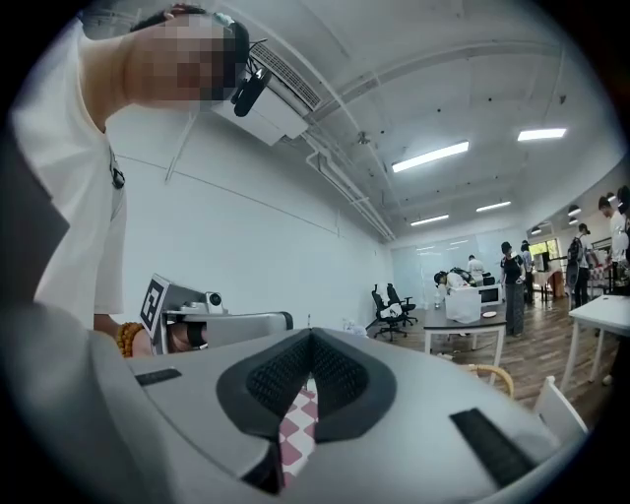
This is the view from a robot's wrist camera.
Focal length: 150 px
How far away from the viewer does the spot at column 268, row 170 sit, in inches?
64.8 in

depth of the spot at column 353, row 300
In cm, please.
268.9 cm

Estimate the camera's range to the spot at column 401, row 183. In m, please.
3.343 m

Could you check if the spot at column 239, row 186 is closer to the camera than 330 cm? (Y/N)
Y

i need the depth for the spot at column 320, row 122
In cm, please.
181.9 cm

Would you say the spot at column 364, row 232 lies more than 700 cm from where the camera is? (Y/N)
N

